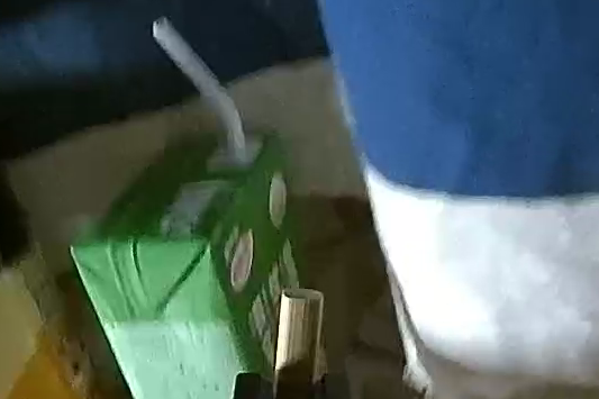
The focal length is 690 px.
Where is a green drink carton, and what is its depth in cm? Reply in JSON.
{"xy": [187, 266], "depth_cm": 16.5}
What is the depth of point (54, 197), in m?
0.226
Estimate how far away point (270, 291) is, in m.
0.196
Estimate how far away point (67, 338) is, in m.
0.208
